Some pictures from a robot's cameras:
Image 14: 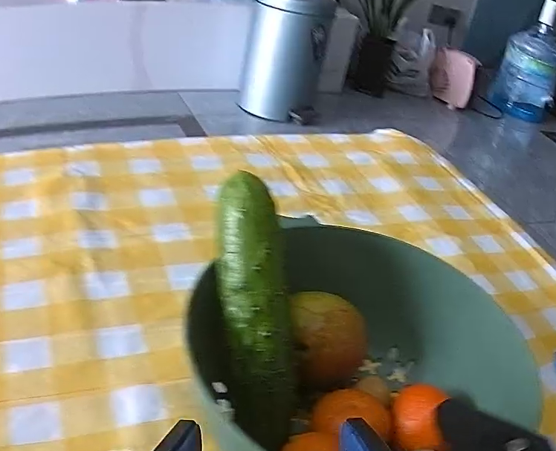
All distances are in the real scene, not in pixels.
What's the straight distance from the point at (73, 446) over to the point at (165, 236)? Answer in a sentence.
In the real scene, the point at (73, 446) and the point at (165, 236) are separated by 20.7 centimeters, point to point.
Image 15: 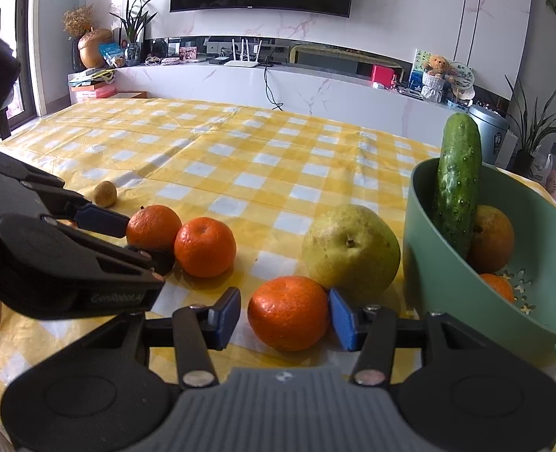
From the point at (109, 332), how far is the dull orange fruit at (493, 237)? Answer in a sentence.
The real-world distance between the point at (109, 332) and the dull orange fruit at (493, 237) is approximately 24.7 centimeters.
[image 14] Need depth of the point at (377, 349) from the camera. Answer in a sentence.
The distance from the camera to the point at (377, 349) is 37.3 centimeters.
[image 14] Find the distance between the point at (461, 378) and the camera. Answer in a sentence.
The camera sees the point at (461, 378) at a depth of 33.1 centimeters.
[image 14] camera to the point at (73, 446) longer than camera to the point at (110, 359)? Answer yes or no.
no
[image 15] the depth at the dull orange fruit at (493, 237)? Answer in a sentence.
The dull orange fruit at (493, 237) has a depth from the camera of 18.3 centimeters.
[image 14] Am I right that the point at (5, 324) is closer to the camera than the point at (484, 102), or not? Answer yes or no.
yes
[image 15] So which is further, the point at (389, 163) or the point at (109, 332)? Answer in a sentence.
Between the point at (389, 163) and the point at (109, 332), the one lying at greater depth is the point at (389, 163).
